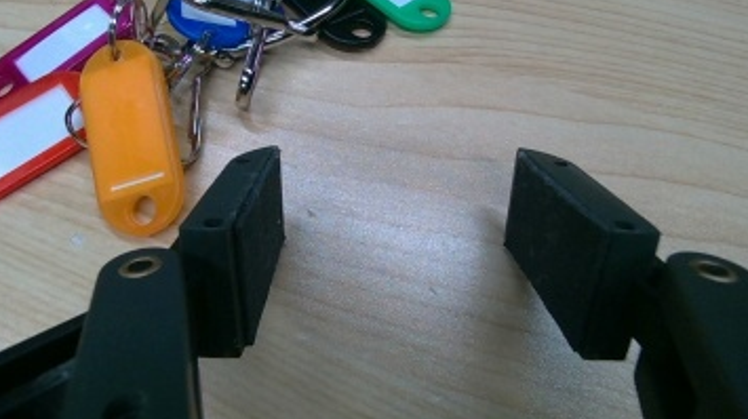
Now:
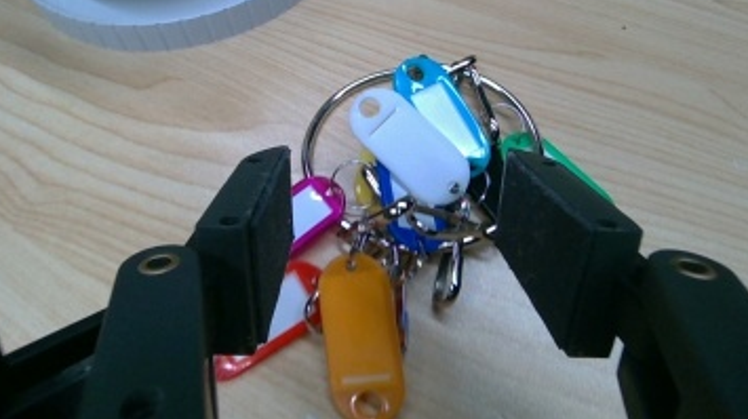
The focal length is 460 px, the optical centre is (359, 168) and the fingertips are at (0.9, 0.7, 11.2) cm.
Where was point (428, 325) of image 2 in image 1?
[230, 133]
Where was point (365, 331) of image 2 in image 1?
[132, 125]
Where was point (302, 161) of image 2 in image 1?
out of view
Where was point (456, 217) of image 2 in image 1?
[256, 12]
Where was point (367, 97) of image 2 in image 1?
out of view
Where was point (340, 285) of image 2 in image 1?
[103, 79]
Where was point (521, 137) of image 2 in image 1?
out of view
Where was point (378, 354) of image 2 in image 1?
[149, 152]
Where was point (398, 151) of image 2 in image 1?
out of view
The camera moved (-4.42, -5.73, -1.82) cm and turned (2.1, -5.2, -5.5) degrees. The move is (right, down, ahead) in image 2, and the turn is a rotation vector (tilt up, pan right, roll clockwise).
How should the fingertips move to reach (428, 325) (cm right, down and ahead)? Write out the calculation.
Match in image 1: (230, 133)
Lens distortion: small
Corrected for the turn = (230, 133) rotated by (-2.1, 5.2, 5.5) degrees = (277, 141)
Parallax in y = 141 - 325 = -184 px
Pixels from centre = 141 - 168 = -27 px
Depth = (focal length · move down - pixels from centre · move ahead) / parallax = (460 · (-5.73) - (-27) · (-1.82)) / (-184) = (-2635.8 - 49.14) / (-184) = -2684.94 / (-184) = 14.6 cm
Right of the camera = (x - centre x) · depth / focal length = (428 - 359) · 14.6 / 460 = 2.2 cm
Down from the camera = (y - centre y) · depth / focal length = (325 - 168) · 14.6 / 460 = 5.0 cm
Offset = (right, down, depth) - fingertips = (2.2, 5.0, 14.6) - (0.9, 0.7, 11.2) = (1.3, 4.3, 3.4) cm
Would closing now pinch that exact spot? no
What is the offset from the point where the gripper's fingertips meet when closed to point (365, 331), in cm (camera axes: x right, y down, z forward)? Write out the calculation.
Match in image 1: (132, 125)
Lens distortion: small
Corrected for the turn = (132, 125) rotated by (-2.1, 5.2, 5.5) degrees = (187, 125)
Parallax in y = 125 - 331 = -206 px
Pixels from centre = 125 - 168 = -43 px
Depth = (focal length · move down - pixels from centre · move ahead) / parallax = (460 · (-5.73) - (-43) · (-1.82)) / (-206) = (-2635.8 - 78.26) / (-206) = -2714.06 / (-206) = 13.2 cm
Right of the camera = (x - centre x) · depth / focal length = (365 - 359) · 13.2 / 460 = 0.2 cm
Down from the camera = (y - centre y) · depth / focal length = (331 - 168) · 13.2 / 460 = 4.7 cm
Offset = (right, down, depth) - fingertips = (0.2, 4.7, 13.2) - (0.9, 0.7, 11.2) = (-0.7, 4.0, 2.0) cm
Would closing now pinch that exact spot? no
